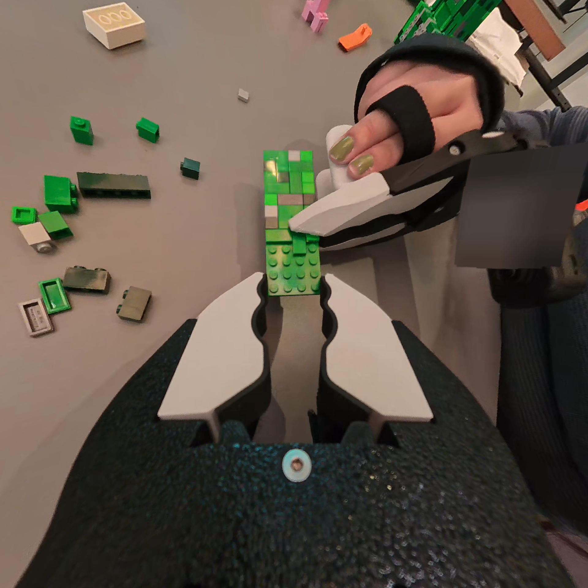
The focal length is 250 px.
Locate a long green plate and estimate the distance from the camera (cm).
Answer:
(292, 265), 14.5 cm

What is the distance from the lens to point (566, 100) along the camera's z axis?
2.159 metres

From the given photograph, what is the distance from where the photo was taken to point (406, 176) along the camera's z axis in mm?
126

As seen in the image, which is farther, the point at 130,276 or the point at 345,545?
the point at 130,276

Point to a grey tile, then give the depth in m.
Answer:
(35,316), 0.110 m

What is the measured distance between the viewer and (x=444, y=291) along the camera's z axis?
0.255m

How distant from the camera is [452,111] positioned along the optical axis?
0.146 metres

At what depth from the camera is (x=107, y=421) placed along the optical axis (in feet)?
0.199

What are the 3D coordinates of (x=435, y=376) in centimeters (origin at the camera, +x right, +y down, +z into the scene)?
(4.2, 2.4, 7.3)

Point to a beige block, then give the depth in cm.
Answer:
(114, 24), 15.9 cm

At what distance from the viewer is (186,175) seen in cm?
16.2

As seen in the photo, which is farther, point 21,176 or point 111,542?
point 21,176

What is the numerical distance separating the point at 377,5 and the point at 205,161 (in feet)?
1.523

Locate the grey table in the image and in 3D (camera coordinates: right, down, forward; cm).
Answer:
(190, 79), at (-7.8, -16.2, 18.7)

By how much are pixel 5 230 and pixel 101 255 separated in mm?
38

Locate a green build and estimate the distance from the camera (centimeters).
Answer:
(445, 19), 32.7 centimeters

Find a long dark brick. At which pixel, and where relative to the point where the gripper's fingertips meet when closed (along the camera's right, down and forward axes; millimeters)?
[113, 184], offset (-98, -50, -11)

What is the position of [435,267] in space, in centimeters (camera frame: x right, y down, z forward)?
(14.9, -2.8, 25.9)

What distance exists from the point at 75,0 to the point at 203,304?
220mm

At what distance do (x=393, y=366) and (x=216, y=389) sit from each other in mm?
53

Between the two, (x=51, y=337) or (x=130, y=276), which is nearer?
(x=51, y=337)

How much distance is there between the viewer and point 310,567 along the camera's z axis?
38 mm

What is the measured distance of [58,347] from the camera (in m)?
0.112
